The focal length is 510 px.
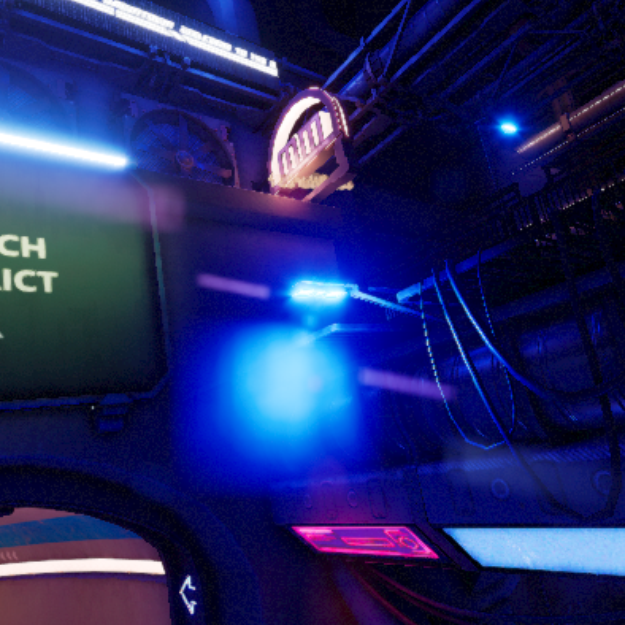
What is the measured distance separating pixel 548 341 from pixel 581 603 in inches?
756

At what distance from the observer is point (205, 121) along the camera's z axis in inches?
718

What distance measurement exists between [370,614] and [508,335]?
324 inches

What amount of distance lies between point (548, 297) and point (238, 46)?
1581 cm

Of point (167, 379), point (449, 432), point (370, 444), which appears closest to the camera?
point (449, 432)

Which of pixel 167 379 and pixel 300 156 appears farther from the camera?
pixel 300 156

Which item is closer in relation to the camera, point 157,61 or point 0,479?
point 0,479

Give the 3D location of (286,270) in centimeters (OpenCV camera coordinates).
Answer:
(-81, -125, 1549)

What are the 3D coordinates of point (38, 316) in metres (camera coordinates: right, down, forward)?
(-5.54, 0.10, 10.22)

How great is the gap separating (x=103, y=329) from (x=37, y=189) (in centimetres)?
336

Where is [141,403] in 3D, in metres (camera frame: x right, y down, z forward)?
(-3.92, 2.11, 11.55)

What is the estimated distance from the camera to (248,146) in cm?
2040

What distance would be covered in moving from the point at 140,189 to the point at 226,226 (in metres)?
2.77

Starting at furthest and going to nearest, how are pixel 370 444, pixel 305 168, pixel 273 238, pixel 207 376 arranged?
pixel 305 168, pixel 273 238, pixel 207 376, pixel 370 444

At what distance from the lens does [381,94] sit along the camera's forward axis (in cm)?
1627

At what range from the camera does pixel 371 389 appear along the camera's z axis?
33.9 ft

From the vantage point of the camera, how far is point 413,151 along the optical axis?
2309 cm

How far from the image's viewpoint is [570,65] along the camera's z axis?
20.5 metres

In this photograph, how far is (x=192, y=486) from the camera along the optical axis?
11.6 m

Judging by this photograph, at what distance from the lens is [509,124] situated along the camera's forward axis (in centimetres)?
1479

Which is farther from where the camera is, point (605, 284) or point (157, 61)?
point (157, 61)

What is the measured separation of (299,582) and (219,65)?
16.2 metres

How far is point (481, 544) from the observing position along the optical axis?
335 inches
